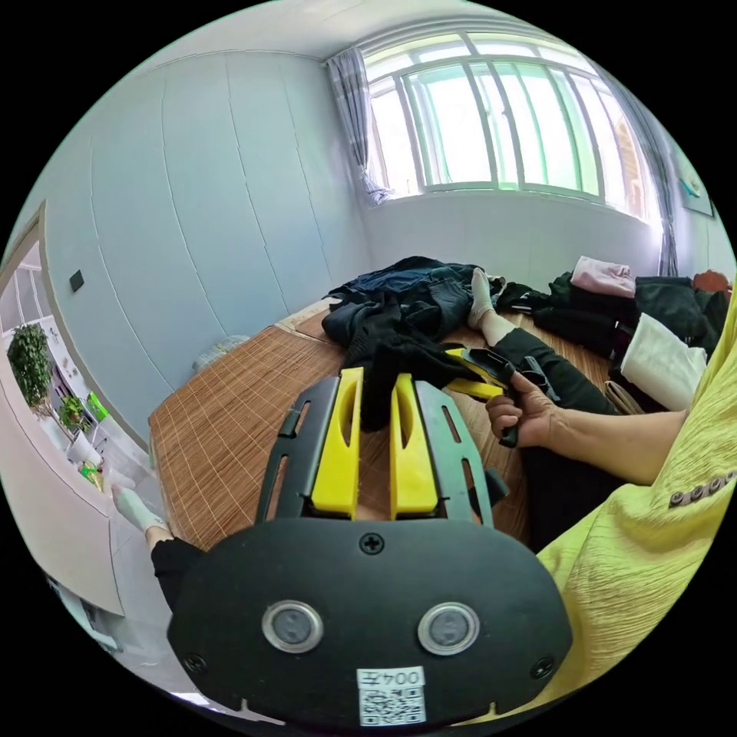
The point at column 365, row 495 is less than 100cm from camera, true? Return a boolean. true
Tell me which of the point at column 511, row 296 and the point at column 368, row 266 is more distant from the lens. point at column 368, row 266
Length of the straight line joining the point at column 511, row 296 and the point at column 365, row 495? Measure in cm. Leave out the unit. 154
